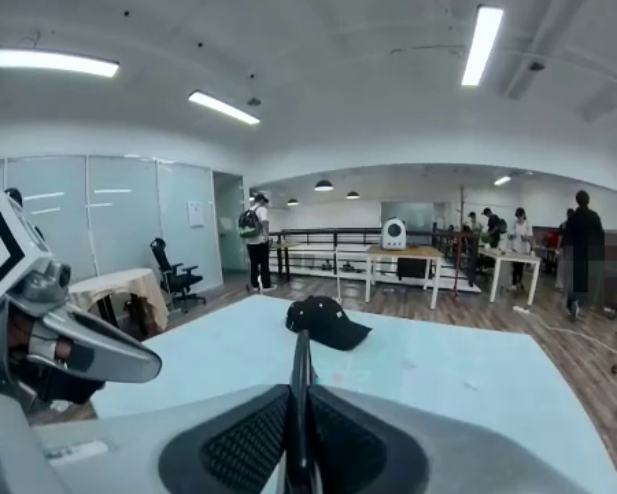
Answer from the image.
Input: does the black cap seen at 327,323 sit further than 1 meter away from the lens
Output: no
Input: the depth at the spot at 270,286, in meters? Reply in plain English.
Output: Around 3.59 meters.
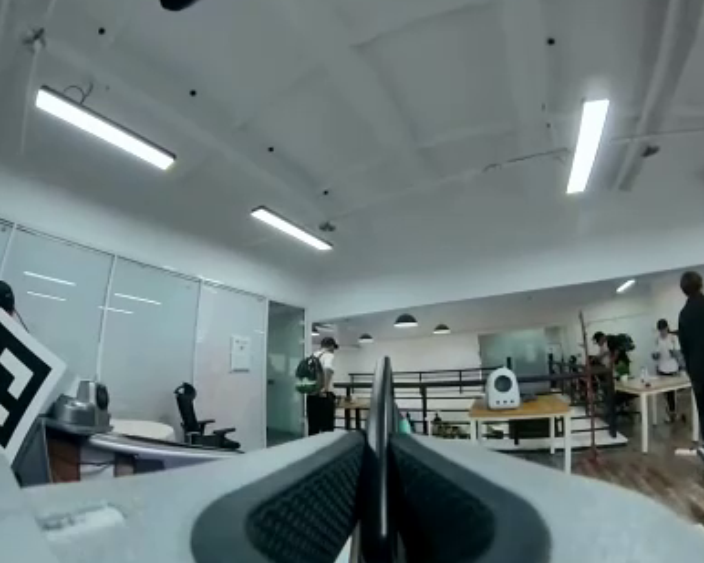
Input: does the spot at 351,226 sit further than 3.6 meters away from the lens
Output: yes
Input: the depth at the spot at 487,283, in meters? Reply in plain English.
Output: Around 3.56 meters.
